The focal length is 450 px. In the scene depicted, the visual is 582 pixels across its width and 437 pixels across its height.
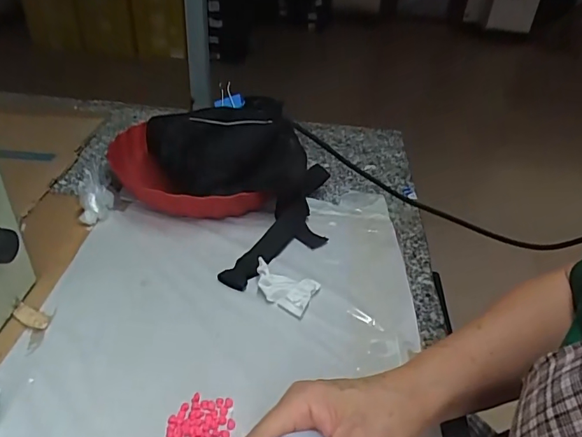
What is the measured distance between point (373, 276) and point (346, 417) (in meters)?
0.239

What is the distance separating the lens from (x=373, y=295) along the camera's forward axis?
465 millimetres

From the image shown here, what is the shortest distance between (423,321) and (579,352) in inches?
7.98

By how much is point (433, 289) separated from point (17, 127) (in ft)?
2.275

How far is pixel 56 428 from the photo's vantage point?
33.5 cm

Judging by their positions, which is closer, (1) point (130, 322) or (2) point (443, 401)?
(2) point (443, 401)

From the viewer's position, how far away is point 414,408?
0.278 meters

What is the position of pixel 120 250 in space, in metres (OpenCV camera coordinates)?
(-0.190, 0.036, 0.501)

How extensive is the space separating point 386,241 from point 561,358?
0.289 m

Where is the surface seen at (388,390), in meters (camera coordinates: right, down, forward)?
(0.061, 0.108, 0.282)

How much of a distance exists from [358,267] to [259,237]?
0.120 m

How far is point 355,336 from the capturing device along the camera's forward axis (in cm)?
42.1

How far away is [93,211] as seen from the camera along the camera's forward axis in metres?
0.536

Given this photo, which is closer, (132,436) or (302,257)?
(132,436)

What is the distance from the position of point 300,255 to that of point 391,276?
10.5cm

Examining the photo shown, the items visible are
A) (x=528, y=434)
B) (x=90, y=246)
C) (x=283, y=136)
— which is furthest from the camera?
(x=283, y=136)

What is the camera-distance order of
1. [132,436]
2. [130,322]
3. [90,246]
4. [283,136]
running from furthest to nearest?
[283,136] → [90,246] → [130,322] → [132,436]

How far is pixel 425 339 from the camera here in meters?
0.437

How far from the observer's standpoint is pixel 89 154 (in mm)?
703

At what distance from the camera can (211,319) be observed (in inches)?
16.84

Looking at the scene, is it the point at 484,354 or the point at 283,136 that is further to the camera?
the point at 283,136

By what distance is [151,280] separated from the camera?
0.466 meters

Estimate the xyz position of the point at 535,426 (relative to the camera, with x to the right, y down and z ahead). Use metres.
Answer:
(0.135, 0.115, 0.247)
